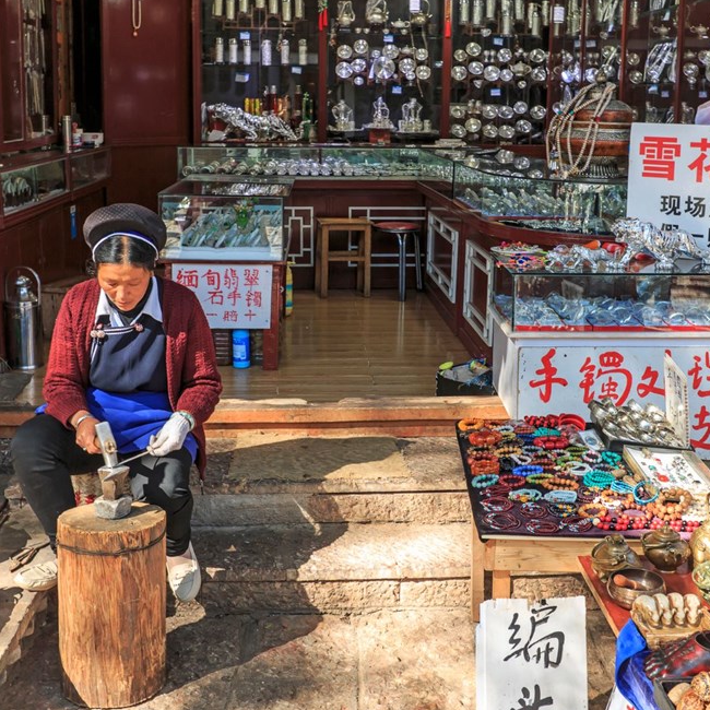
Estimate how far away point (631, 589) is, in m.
3.020
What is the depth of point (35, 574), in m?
3.787
